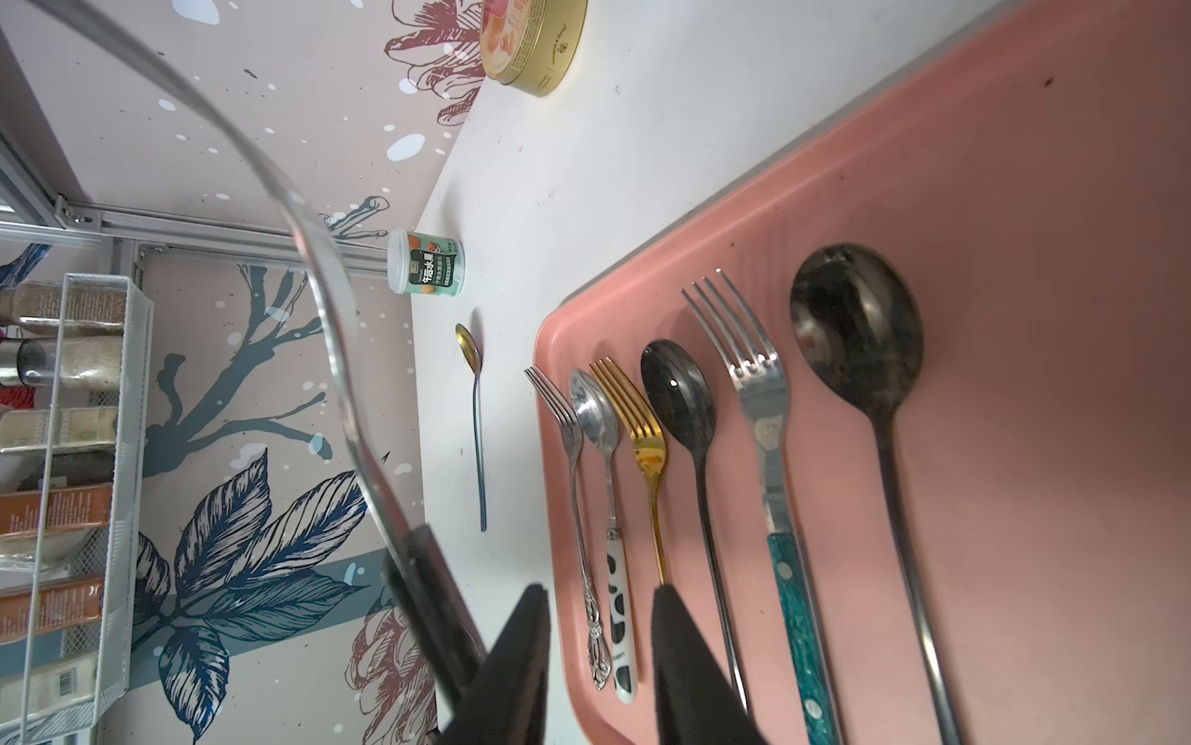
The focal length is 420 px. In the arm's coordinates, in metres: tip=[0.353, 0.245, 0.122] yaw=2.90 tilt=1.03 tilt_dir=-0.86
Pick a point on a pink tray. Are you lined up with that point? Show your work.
Pink tray: at (1011, 174)
Where the gripper would land if lowered straight down: (598, 607)
Gap right in the image: about 0.054 m
Gap up in the image: about 0.104 m
Image right, in the arm's axes = (cos(yaw), sin(yaw)) = (cos(2.90), sin(2.90)) = (-0.971, 0.239)
Image up, in the arm's axes = (-sin(yaw), cos(yaw)) = (-0.239, -0.971)
Move = gap right * image right + gap up * image up = 0.054 * (-0.971, 0.239) + 0.104 * (-0.239, -0.971) = (-0.077, -0.088) m
Target = tip + move = (0.353, 0.245) + (-0.077, -0.088) = (0.276, 0.157) m
Length of the move = sqrt((-0.077)^2 + (-0.088)^2) = 0.117 m
Lined up (within 0.02 m)? 0.117 >= 0.02, so no
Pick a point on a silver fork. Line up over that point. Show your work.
Silver fork: at (531, 370)
Where the gripper would land if lowered straight down: (598, 607)
Gap right in the image: about -0.193 m
Gap up in the image: about 0.060 m
Image right, in the arm's axes = (cos(yaw), sin(yaw)) = (cos(2.90), sin(2.90)) = (-0.971, 0.239)
Image up, in the arm's axes = (-sin(yaw), cos(yaw)) = (-0.239, -0.971)
Move = gap right * image right + gap up * image up = -0.193 * (-0.971, 0.239) + 0.060 * (-0.239, -0.971) = (0.173, -0.104) m
Target = tip + move = (0.353, 0.245) + (0.173, -0.104) = (0.526, 0.141) m
Length of the move = sqrt(0.173^2 + (-0.104)^2) = 0.202 m
Lined up before moving (within 0.02 m)? 0.202 >= 0.02, so no
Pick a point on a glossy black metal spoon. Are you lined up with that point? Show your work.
Glossy black metal spoon: at (853, 311)
Where the gripper would land if lowered straight down: (598, 607)
Gap right in the image: about 0.019 m
Gap up in the image: about 0.070 m
Image right, in the arm's axes = (cos(yaw), sin(yaw)) = (cos(2.90), sin(2.90)) = (-0.971, 0.239)
Image up, in the arm's axes = (-sin(yaw), cos(yaw)) = (-0.239, -0.971)
Move = gap right * image right + gap up * image up = 0.019 * (-0.971, 0.239) + 0.070 * (-0.239, -0.971) = (-0.035, -0.063) m
Target = tip + move = (0.353, 0.245) + (-0.035, -0.063) = (0.318, 0.182) m
Length of the move = sqrt((-0.035)^2 + (-0.063)^2) = 0.072 m
Lined up (within 0.02 m)? 0.072 >= 0.02, so no
